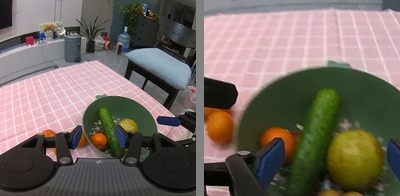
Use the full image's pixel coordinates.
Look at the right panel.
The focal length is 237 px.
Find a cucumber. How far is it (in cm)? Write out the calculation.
Pixel: (315, 142)
Endpoints: (297, 142), (327, 152)
Span in the image = √((327 - 297)² + (152 - 142)²) = 32 px
Real span ≈ 3.5 cm
Distance from the camera = focal length · real span / span in the image = 237 · 3.5 / 32 = 25.9 cm
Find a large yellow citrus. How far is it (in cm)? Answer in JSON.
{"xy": [356, 159], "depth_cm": 23.2}
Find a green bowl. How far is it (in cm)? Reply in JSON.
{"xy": [372, 79], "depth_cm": 29.8}
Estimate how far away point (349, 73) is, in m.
0.307
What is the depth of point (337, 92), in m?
0.315
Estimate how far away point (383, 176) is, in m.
0.267
